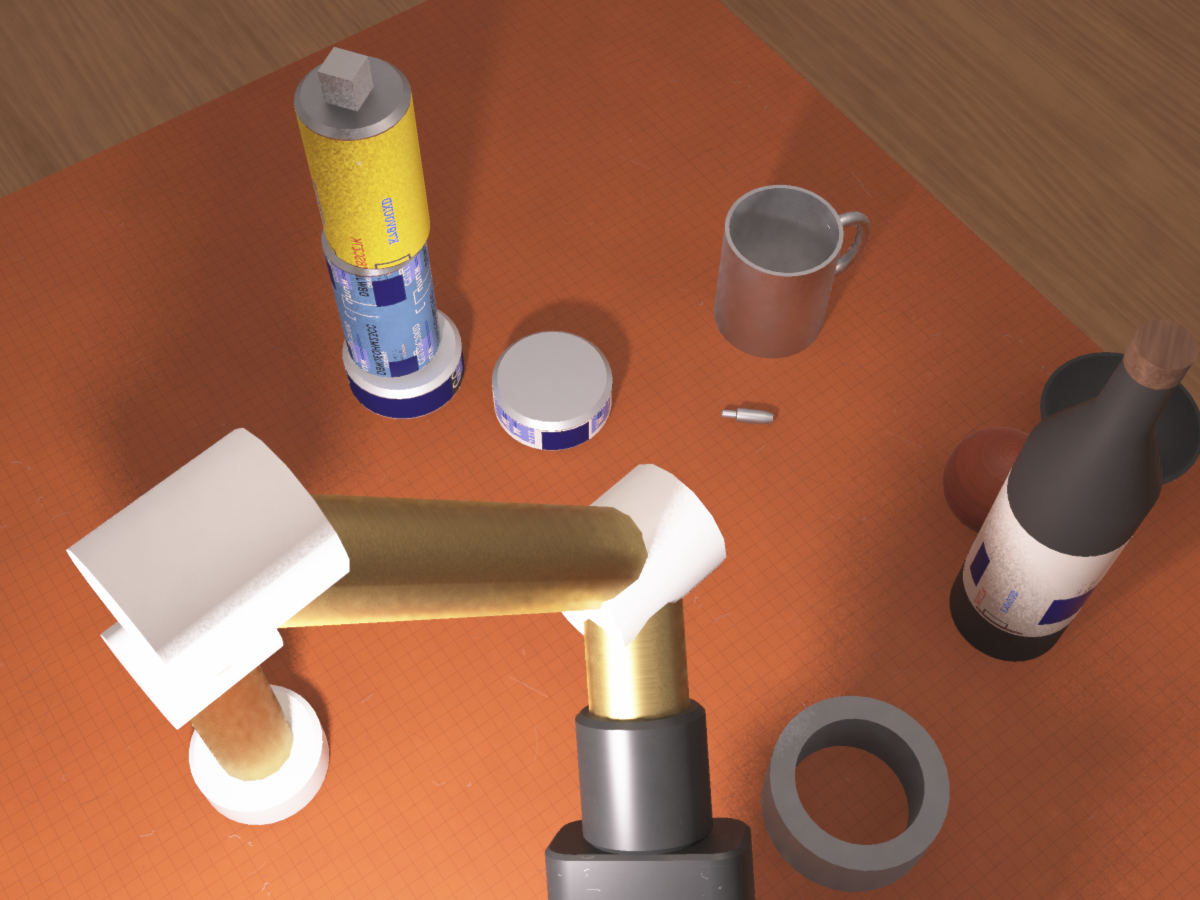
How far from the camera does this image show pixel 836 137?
1.16 meters

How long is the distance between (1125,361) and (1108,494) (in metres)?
0.09

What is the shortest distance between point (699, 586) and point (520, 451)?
0.531 feet

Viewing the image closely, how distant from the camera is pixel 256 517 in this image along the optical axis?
0.44 m

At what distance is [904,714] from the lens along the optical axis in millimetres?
845

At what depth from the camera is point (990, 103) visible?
223.3 cm

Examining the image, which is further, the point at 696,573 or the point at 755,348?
the point at 755,348

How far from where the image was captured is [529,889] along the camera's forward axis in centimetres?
83.6

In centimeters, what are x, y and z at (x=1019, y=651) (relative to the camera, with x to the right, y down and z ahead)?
(26.9, 12.9, 90.1)

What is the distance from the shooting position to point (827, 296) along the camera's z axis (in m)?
1.01

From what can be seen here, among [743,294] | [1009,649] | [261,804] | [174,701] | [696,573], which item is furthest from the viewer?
[743,294]

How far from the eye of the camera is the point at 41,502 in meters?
0.97

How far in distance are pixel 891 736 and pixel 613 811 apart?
0.907ft

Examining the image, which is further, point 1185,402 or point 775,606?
point 1185,402

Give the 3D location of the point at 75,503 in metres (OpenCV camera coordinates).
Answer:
(-0.362, 0.037, 0.970)

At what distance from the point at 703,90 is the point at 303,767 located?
0.66 m

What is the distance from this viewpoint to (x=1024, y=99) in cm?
223.8

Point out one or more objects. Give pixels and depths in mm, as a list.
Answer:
- plug (749,416): 1001 mm
- can (366,169): 799 mm
